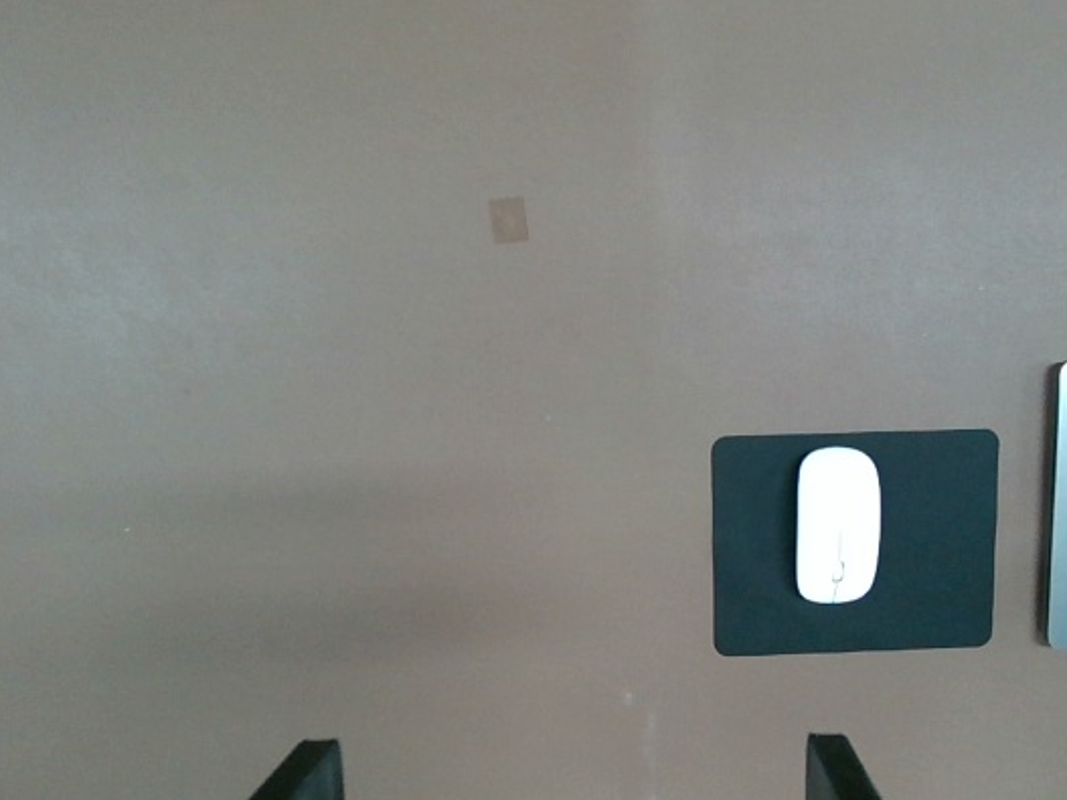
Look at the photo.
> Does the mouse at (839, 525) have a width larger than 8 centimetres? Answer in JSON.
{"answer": false}
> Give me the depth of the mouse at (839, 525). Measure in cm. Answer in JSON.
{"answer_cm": 56}
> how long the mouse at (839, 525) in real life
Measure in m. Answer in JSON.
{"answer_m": 0.11}
